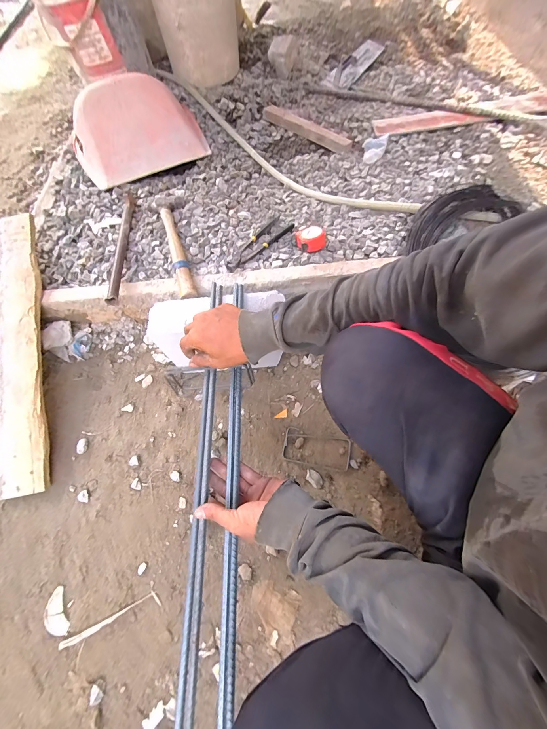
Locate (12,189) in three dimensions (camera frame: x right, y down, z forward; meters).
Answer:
(-1.063, -0.712, 1.202)

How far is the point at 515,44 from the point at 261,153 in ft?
3.811

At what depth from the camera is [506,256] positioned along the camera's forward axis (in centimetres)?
25.0

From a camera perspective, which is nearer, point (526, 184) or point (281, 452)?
point (281, 452)

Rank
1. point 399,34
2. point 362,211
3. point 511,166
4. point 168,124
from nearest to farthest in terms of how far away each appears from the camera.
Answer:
point 362,211
point 511,166
point 168,124
point 399,34

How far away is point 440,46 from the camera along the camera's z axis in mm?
1290

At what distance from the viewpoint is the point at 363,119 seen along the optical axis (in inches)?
42.62

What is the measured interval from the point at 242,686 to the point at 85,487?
1.543ft

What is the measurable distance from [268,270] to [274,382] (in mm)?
277

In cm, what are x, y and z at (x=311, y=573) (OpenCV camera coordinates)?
(4.1, 22.4, 31.8)

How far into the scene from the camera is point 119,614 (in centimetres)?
54.1

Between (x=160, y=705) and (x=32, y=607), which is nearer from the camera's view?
(x=160, y=705)

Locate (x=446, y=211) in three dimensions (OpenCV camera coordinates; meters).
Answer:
(0.437, -0.386, 0.748)

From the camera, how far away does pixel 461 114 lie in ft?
3.355

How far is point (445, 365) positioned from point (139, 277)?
71.6 cm

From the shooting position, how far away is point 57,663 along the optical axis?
521 millimetres

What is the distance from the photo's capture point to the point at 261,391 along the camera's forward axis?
0.711 meters

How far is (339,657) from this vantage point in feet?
0.885

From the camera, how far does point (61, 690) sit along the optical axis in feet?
1.658

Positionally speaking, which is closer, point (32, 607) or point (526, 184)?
point (32, 607)

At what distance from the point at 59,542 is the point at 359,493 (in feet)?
2.029

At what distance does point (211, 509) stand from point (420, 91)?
5.195 feet

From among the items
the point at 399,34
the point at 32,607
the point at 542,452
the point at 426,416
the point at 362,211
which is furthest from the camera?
the point at 399,34
